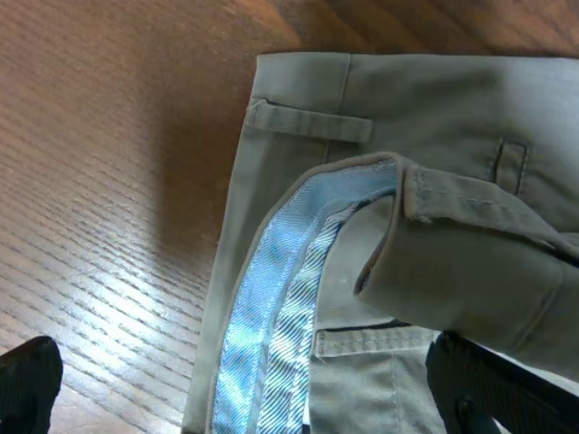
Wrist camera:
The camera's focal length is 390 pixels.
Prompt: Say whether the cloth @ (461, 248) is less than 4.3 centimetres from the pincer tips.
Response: No.

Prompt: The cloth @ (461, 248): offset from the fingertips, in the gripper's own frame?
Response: 5.3 centimetres to the right; 2.4 centimetres up; 1.1 centimetres forward.

